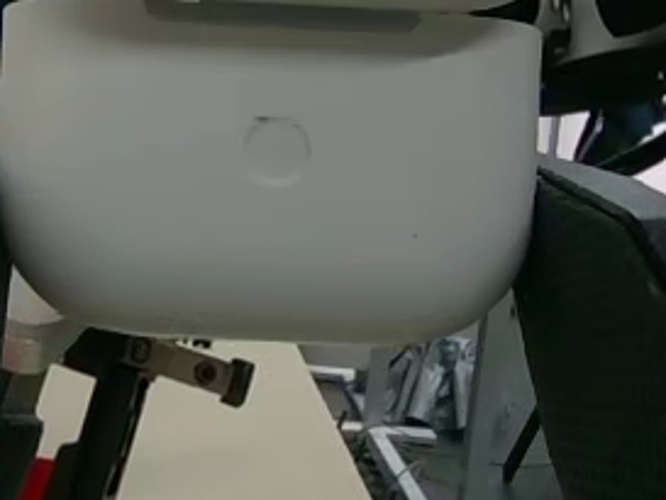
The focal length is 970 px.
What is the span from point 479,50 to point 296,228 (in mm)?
23

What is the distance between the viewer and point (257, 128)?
0.279 ft

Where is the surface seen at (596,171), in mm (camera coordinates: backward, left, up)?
(-99, -26, 8)

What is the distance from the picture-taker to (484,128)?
8.8 centimetres

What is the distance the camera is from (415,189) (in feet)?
0.29

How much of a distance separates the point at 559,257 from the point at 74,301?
4.5 centimetres

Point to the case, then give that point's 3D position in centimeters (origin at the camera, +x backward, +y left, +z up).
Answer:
(267, 167), at (-8.6, 0.6, 0.7)

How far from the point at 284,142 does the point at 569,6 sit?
0.899 feet

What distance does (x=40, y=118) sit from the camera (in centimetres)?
8.4

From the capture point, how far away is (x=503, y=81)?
0.289 ft

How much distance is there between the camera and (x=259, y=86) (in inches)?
3.31

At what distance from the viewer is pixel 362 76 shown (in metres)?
0.09

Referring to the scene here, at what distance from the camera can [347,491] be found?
439mm

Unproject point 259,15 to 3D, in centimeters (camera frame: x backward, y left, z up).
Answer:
(-8.4, 0.7, 2.1)
